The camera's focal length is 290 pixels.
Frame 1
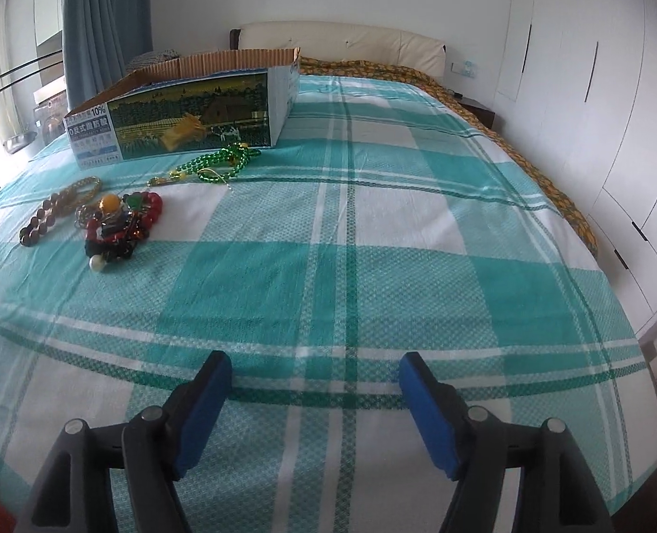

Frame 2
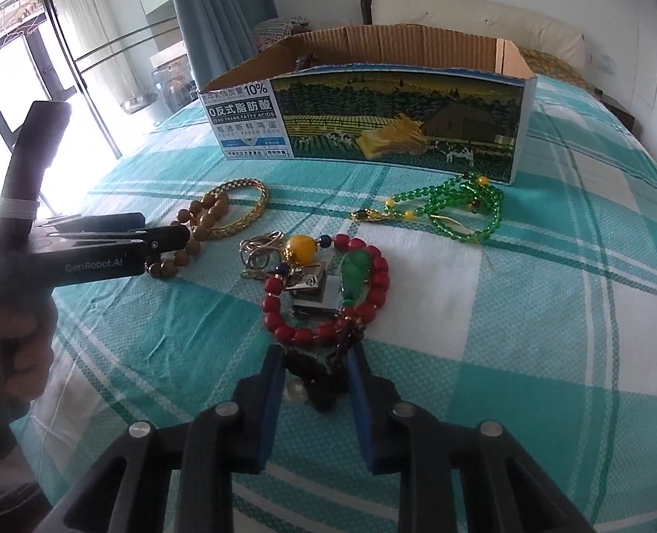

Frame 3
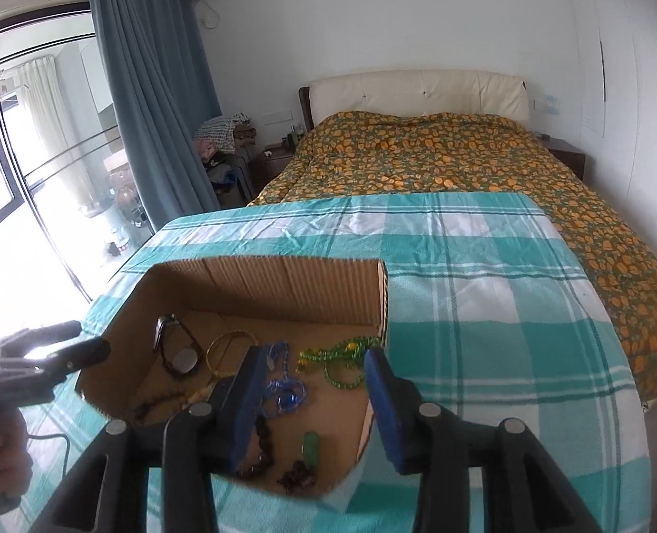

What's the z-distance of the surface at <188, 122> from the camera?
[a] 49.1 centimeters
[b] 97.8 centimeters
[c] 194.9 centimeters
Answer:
[c]
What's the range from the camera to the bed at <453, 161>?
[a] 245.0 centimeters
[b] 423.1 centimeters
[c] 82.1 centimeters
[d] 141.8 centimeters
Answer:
[d]
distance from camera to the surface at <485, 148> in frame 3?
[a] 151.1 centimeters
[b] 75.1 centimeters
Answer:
[a]
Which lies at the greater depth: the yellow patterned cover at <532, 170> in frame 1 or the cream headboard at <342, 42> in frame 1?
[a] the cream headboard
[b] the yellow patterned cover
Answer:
[a]
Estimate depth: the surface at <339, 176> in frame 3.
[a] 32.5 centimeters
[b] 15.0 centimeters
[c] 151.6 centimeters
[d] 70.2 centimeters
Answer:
[c]
